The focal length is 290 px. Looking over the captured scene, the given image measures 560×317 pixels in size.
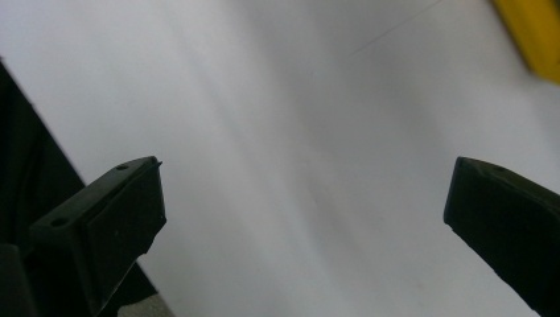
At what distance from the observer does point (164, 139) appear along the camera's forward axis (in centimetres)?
20.5

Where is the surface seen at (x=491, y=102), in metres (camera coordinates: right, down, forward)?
(0.151, -0.040, 0.201)

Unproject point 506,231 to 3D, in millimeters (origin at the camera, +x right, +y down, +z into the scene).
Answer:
(55, 18, 69)

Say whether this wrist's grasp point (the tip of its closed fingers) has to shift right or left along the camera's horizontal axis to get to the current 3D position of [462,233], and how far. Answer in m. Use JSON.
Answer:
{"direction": "right", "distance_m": 0.045}

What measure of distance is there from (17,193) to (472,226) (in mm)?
344

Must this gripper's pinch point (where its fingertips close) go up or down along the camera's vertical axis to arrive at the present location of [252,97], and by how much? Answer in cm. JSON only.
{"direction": "up", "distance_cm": 5.2}

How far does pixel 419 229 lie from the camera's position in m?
0.211

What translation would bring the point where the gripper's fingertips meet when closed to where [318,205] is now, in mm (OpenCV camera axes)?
(20, 25, 97)

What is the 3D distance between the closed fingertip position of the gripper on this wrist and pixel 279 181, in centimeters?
9.7

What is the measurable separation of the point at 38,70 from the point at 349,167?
0.230 metres

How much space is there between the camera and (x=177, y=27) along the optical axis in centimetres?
19.7

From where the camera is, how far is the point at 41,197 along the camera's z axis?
0.868ft

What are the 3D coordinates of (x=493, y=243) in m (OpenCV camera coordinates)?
(0.055, 0.022, 0.073)

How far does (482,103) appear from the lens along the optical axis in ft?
0.660

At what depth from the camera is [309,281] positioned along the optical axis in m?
0.216

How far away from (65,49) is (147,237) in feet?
0.619

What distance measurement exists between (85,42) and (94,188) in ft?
0.584

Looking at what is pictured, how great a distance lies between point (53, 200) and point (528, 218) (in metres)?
0.335

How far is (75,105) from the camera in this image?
0.203 m

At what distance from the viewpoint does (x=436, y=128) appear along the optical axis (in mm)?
203

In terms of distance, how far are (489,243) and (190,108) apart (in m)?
0.184

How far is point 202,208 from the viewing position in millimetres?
211
